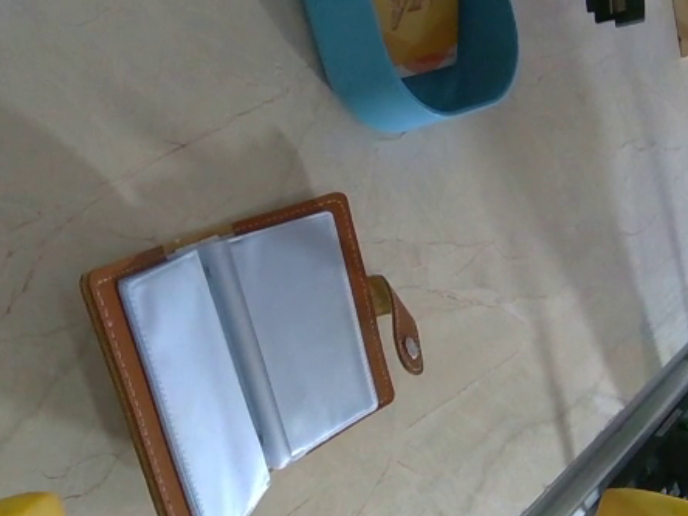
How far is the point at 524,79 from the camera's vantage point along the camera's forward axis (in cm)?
39.7

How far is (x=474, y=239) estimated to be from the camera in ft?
1.154

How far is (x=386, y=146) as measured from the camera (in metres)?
0.312

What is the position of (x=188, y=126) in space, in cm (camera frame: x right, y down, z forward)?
(-6.2, -5.2, 24.2)

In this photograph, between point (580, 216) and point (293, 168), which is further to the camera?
point (580, 216)

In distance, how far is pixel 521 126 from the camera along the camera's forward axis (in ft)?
1.281

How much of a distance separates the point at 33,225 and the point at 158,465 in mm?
93

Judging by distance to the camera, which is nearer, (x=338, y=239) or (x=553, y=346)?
(x=338, y=239)

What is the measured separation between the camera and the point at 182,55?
243mm

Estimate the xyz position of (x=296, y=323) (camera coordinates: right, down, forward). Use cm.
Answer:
(-2.0, 2.8, 25.6)

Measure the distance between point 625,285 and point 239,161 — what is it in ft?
1.104

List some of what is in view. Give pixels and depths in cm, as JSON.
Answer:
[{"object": "metal rail", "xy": [612, 464], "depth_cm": 43.5}, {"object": "blue tray", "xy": [364, 45], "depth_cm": 25.8}, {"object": "card holder", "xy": [244, 391], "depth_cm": 23.7}]

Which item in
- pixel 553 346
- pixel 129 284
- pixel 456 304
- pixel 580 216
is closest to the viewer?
pixel 129 284

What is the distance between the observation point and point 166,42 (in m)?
0.239

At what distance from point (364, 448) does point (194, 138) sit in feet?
0.528

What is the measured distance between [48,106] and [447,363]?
22.6cm

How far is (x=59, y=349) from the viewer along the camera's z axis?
203mm

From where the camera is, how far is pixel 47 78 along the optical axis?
0.686ft
